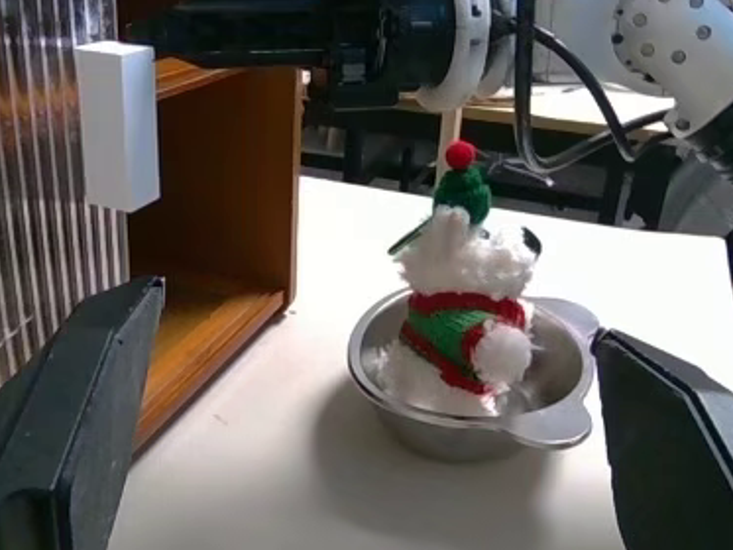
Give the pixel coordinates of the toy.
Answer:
[464,293]

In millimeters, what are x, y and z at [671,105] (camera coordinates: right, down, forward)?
(123, -69, 316)

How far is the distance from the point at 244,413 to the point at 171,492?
67 mm

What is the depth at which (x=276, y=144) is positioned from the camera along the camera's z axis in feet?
1.42

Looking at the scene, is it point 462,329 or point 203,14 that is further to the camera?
point 462,329

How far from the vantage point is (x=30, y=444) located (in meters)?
0.07

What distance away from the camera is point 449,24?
0.938ft

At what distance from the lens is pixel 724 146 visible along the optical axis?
312mm

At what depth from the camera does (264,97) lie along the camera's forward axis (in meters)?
0.42

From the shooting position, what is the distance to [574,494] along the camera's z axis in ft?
1.18

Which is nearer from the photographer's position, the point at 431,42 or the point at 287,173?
the point at 431,42

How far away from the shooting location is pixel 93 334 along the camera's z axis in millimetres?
83

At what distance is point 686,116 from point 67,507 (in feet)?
0.99

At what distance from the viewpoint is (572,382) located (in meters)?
0.38

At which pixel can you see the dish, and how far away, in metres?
(494, 415), 0.349 metres

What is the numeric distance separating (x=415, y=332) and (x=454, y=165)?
0.280 feet

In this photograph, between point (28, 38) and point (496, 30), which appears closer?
point (28, 38)

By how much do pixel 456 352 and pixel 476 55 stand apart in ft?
0.45

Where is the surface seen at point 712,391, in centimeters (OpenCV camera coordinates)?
(3.8, 1.3, 8.7)
